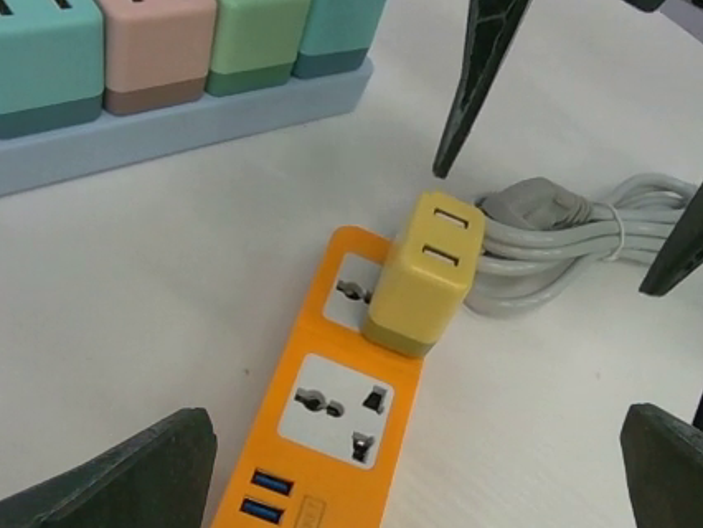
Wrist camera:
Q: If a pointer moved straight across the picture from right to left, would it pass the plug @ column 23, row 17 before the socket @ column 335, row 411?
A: no
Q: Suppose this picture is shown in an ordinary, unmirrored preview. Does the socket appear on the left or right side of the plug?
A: right
